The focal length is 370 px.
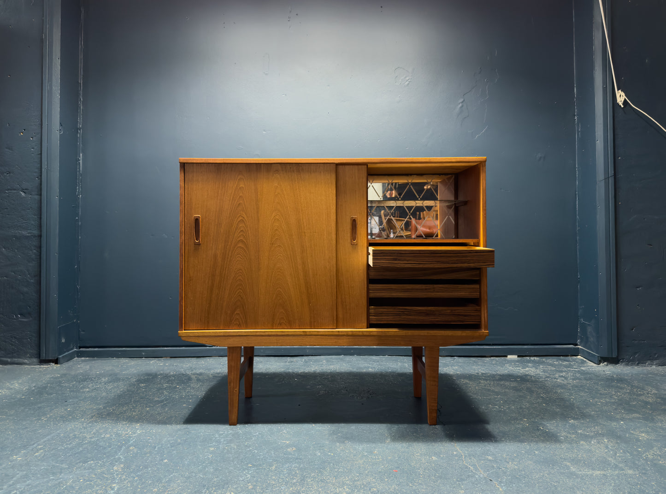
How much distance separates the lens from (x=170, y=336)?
266 centimetres

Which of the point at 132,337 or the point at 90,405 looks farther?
the point at 132,337

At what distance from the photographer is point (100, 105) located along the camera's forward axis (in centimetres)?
268

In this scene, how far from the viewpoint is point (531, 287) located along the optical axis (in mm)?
2689

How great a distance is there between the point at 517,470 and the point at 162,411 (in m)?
1.54

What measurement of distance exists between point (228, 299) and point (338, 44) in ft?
6.83

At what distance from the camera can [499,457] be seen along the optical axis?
1.38m

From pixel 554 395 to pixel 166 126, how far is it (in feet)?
9.81

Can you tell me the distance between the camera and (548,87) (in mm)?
2701

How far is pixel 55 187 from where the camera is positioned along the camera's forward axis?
98.2 inches

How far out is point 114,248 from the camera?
267cm

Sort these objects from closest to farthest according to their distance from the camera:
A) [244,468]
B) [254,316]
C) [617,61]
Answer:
[244,468] → [254,316] → [617,61]

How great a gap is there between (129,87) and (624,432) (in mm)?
3501

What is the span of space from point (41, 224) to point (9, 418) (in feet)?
4.34

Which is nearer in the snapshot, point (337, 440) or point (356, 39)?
point (337, 440)

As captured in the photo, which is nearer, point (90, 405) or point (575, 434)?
point (575, 434)

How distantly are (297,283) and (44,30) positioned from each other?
2.58 m

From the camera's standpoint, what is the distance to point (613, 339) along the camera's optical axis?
7.98ft

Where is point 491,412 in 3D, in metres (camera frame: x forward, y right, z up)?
(1.76, 0.75, -0.78)

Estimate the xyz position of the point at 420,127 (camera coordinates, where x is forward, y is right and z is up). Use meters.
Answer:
(2.71, 0.64, 0.88)

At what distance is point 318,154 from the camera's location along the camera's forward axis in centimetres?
270

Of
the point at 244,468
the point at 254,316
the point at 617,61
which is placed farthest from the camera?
the point at 617,61

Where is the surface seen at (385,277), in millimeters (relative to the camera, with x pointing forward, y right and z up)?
(1635, 230, -136)
